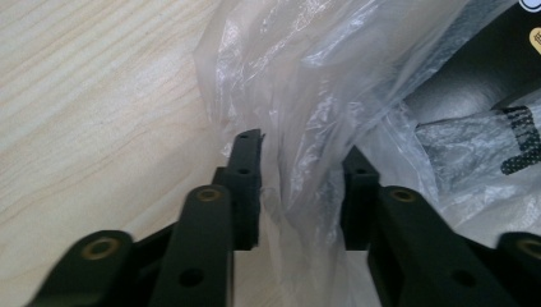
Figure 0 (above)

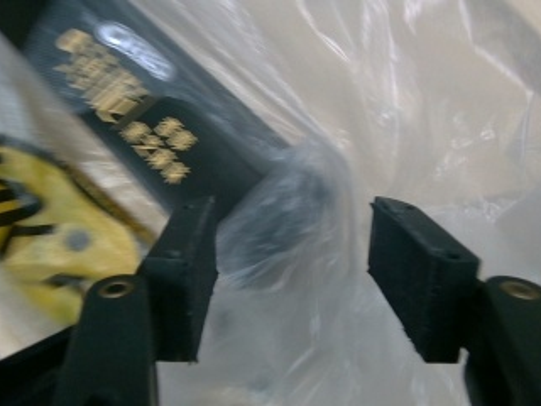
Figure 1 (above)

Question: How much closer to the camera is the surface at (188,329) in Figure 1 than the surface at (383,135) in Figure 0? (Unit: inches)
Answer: 2.1 inches

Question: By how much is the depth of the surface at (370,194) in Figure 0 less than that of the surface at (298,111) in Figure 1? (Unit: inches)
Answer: 4.8 inches

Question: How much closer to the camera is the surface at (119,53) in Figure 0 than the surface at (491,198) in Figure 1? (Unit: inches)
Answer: 2.3 inches

